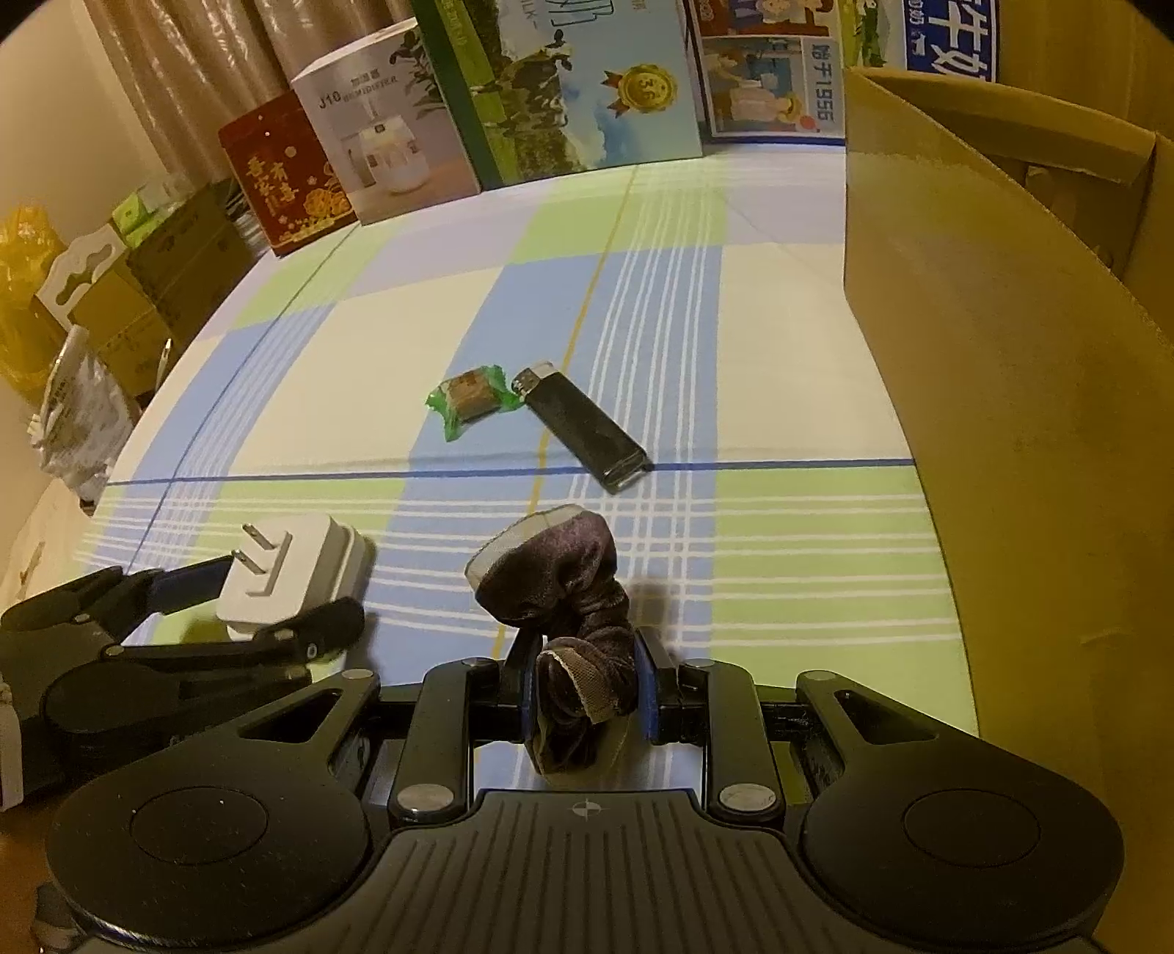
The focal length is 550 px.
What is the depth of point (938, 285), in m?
0.140
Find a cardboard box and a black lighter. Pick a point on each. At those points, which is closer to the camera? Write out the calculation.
Cardboard box: pixel (373, 100), depth ≈ 36.0 cm
Black lighter: pixel (601, 445), depth ≈ 22.8 cm
Comparison: 22.8 < 36.0
Closer to the camera: black lighter
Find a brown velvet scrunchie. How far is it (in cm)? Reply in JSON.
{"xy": [544, 574], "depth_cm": 13.2}
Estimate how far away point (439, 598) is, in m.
0.215
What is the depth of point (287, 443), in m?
0.300
